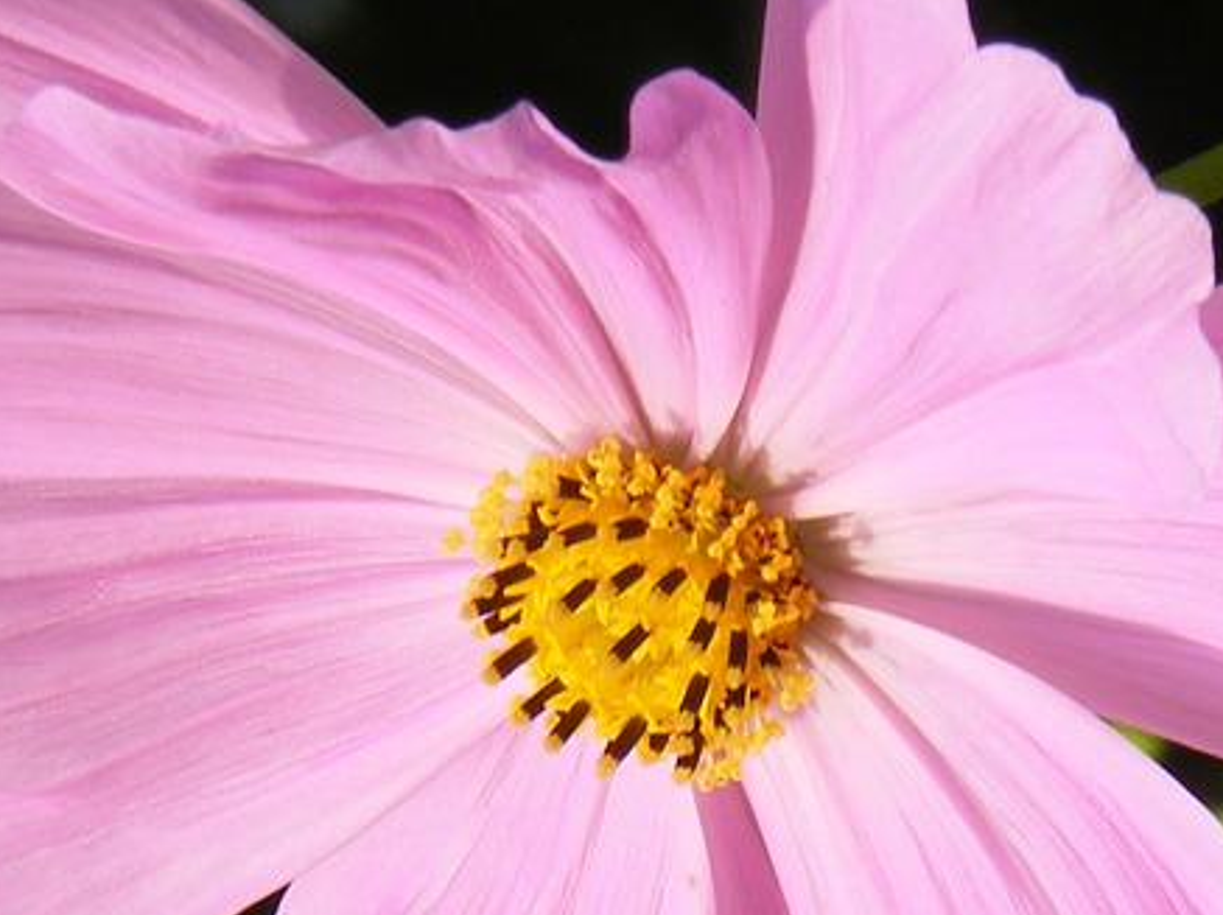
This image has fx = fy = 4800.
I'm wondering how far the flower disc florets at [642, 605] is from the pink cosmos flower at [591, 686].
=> approx 0.4 centimetres
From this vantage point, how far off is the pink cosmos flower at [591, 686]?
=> 16.8 centimetres, roughly.
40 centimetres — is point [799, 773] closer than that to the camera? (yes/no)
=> Yes
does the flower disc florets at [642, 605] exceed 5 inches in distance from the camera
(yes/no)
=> Yes
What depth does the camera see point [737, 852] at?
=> 17.4 centimetres from the camera.
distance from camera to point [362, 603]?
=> Roughly 17.7 centimetres.
